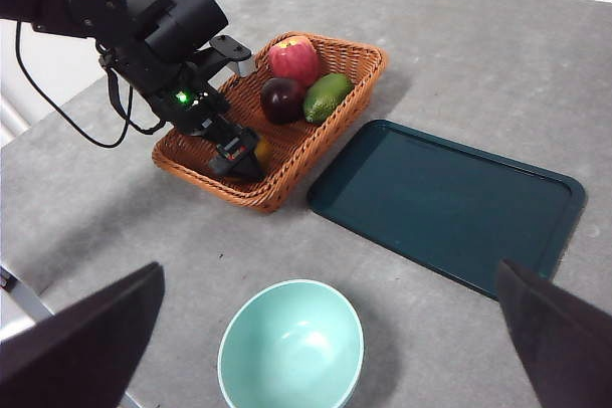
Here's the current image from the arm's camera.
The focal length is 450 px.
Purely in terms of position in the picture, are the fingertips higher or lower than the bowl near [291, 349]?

Higher.

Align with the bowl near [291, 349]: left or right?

Left.

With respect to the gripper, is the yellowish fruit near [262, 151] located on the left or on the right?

Left.

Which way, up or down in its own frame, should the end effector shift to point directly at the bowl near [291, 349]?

Down.

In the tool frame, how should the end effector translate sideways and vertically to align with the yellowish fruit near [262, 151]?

Left 8.1 centimeters; down 10.9 centimeters.

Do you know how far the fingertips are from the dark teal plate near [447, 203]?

39.0 centimeters.

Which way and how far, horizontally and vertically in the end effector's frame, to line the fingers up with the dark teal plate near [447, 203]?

Right 12.8 centimeters; down 14.3 centimeters.

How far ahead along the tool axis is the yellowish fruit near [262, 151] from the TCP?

41.4 centimeters.

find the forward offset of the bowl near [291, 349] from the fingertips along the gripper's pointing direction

22.5 centimeters.

